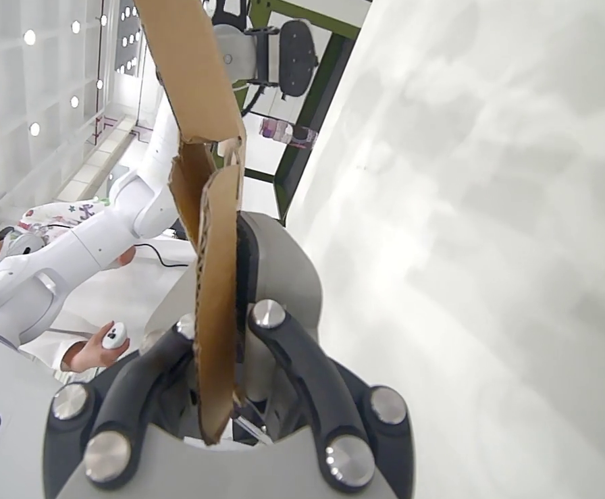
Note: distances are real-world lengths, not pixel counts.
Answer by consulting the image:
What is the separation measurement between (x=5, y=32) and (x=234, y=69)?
607.1cm

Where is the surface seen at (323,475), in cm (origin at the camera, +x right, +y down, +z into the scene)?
(0.4, 4.0, 5.8)

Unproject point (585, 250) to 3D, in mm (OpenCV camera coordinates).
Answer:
(166, 1, 206)

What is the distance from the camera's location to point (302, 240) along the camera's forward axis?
0.633 metres

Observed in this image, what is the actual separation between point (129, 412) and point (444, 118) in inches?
14.18

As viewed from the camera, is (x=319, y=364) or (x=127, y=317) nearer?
(x=319, y=364)

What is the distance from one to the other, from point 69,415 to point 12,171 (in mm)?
6845

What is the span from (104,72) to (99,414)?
8.090 metres

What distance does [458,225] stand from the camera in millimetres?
298

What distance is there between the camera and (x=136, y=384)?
0.215ft

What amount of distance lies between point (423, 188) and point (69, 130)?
7.701 m

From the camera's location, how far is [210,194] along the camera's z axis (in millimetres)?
85

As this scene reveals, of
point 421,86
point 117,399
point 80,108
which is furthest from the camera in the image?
point 80,108

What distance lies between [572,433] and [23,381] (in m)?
0.515

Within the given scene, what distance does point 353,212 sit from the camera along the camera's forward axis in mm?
467

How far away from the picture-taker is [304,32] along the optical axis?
265 millimetres

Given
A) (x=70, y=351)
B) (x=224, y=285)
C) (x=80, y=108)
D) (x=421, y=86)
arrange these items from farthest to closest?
(x=80, y=108)
(x=70, y=351)
(x=421, y=86)
(x=224, y=285)

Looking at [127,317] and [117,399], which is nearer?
[117,399]

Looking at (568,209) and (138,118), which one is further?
(138,118)

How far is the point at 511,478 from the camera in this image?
22.1 centimetres

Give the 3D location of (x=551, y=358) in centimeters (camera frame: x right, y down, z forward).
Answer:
(15.1, 6.7, 21.4)

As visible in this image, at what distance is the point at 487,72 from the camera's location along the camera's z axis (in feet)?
0.944

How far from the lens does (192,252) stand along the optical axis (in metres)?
0.889
